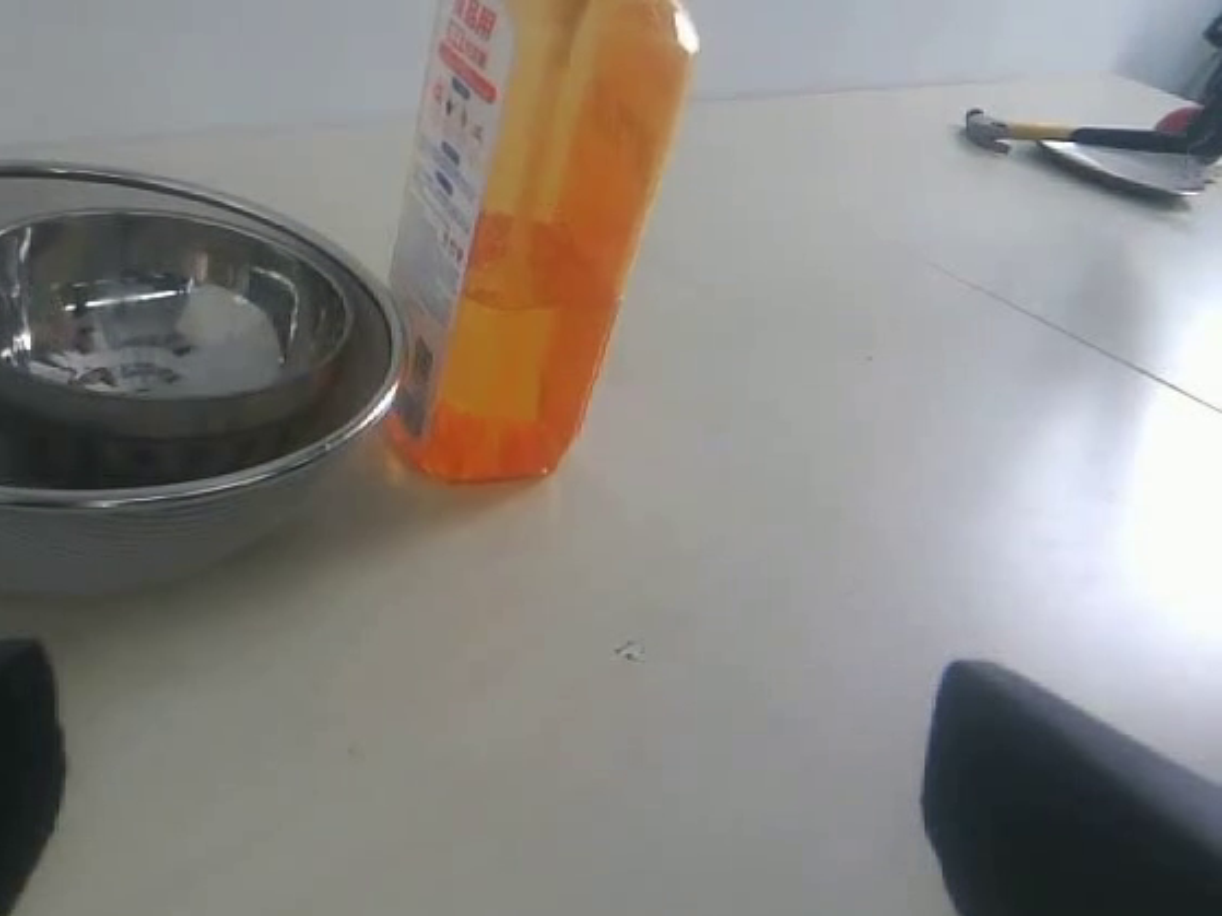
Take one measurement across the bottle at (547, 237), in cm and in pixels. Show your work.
True span ≈ 8.6 cm
Edge pixels: (404, 211), (634, 253)
Span in pixels = √((634 - 404)² + (253 - 211)²) = 234 px
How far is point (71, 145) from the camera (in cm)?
63.5
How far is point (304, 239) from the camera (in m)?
0.437
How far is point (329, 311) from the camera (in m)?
0.414
